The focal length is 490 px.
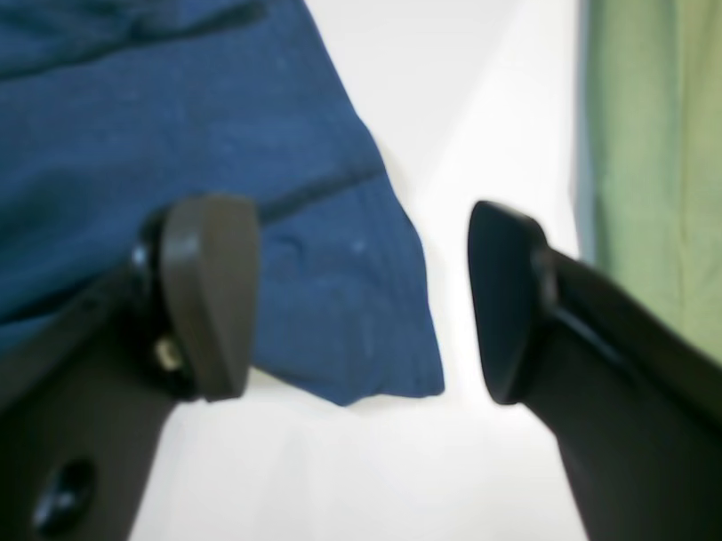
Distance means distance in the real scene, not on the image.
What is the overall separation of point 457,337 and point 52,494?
189 millimetres

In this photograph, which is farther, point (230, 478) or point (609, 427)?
point (230, 478)

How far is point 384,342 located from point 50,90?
0.185m

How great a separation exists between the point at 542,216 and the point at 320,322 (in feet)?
0.407

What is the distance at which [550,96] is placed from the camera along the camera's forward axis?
0.831ft

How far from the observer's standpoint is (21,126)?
0.683ft

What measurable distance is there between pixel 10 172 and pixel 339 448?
0.185 meters

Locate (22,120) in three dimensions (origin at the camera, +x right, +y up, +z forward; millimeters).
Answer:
(-146, 65, 208)

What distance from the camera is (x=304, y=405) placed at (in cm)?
21.8

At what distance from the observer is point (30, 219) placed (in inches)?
8.05

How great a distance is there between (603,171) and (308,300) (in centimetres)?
16.2

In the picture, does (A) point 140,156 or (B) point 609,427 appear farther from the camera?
(A) point 140,156

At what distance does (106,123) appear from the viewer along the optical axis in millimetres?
214

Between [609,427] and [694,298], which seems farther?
[694,298]

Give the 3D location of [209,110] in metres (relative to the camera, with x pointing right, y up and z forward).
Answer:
(-0.069, 0.073, 0.222)

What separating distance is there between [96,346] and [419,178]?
7.36 inches

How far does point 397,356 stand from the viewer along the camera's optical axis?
22.4 cm

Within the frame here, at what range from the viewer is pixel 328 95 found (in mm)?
231

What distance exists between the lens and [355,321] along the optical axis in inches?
8.76

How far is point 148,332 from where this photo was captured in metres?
0.084

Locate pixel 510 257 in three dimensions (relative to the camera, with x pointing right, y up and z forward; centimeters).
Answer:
(2.7, 0.2, 8.9)
